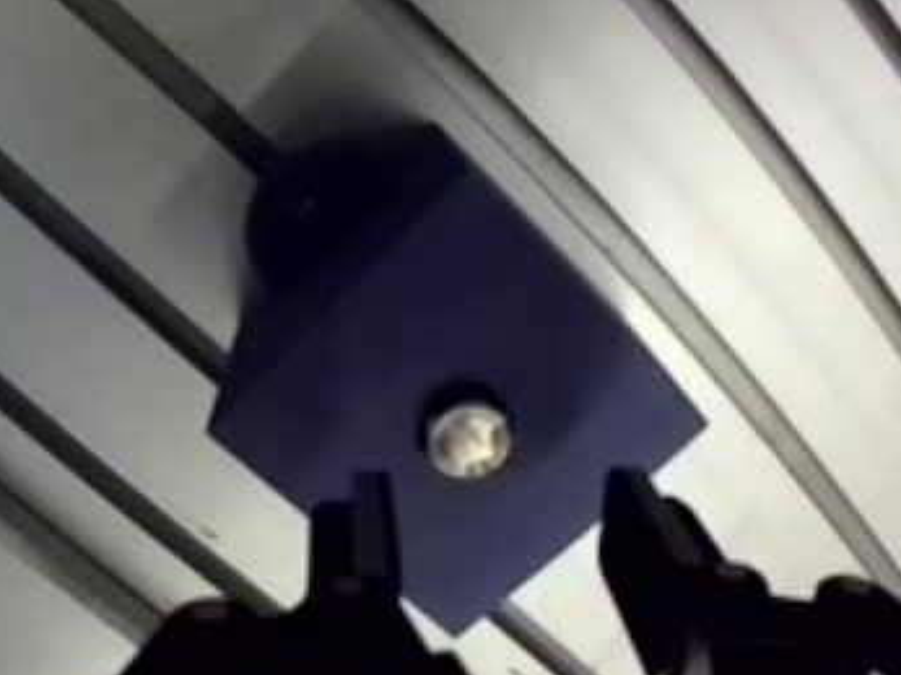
Could you estimate how far the dark blue block at pixel (424, 297) is from the camera (mm)? Roughly is fine.
About 190 mm from the camera.
How wide do my fingers need to spread to hold the dark blue block at pixel (424, 297) (mm)? Roughly is fine.
About 74 mm.
Before I go further, how long is the dark blue block at pixel (424, 297) (mm)? Roughly is fine.
Roughly 111 mm at its longest.
